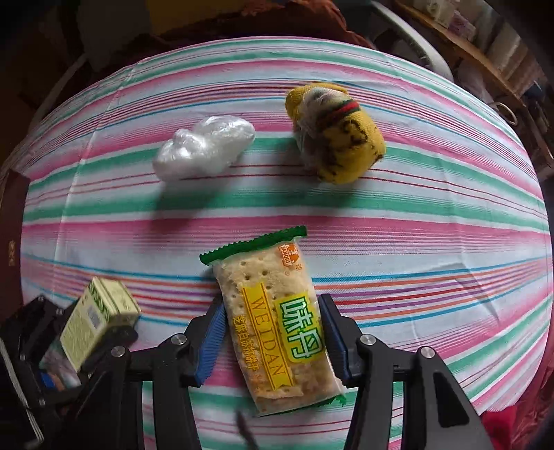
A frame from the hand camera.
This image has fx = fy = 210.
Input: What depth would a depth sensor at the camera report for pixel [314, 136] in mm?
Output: Pixel [314, 136] sits 100mm from the camera.
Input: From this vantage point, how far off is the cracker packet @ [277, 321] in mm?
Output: The cracker packet @ [277, 321] appears at a camera distance of 99mm.
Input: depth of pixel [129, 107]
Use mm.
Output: Looking through the camera, pixel [129, 107] is about 153mm away.
